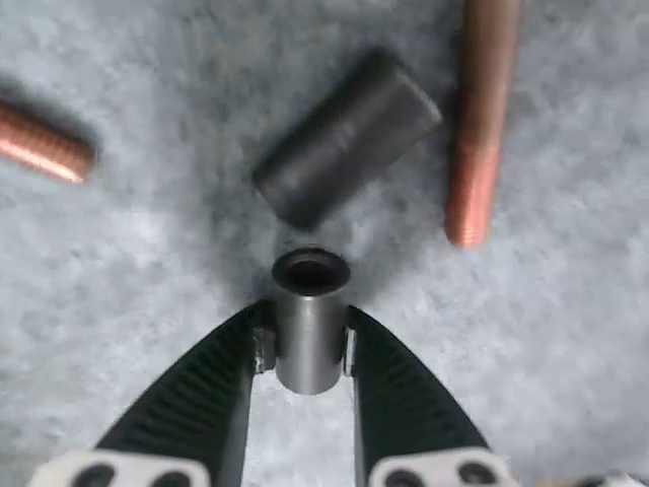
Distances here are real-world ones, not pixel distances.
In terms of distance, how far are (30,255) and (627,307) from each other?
6.48 inches

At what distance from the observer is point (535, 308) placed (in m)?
0.137

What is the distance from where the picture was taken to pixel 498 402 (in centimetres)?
16.4

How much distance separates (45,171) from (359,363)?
0.250ft

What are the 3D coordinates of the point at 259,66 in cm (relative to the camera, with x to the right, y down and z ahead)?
(-1.4, -3.3, 8.5)

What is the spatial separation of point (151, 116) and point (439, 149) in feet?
0.195

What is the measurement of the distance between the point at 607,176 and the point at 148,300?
0.382ft

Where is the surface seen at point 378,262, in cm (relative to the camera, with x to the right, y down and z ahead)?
(1.1, 0.5, 11.7)

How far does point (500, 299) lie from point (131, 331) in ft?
0.334

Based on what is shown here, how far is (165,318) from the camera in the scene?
4.67 inches

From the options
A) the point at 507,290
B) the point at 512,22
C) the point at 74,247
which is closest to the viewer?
the point at 512,22

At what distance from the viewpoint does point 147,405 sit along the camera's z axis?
0.279ft

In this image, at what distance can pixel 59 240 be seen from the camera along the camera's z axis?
0.101 m

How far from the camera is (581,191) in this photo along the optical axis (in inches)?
4.43

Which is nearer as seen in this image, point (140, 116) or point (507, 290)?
point (140, 116)

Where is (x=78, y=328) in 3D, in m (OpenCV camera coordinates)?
(-0.065, 0.021, 0.117)

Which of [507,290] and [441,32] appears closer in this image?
[441,32]

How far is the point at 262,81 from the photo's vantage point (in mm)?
87

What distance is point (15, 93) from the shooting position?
82 millimetres

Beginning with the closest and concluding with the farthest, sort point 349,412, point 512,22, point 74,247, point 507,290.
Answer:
point 512,22 → point 74,247 → point 507,290 → point 349,412

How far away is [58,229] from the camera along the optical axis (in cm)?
9.9

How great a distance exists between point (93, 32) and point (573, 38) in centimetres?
8.9
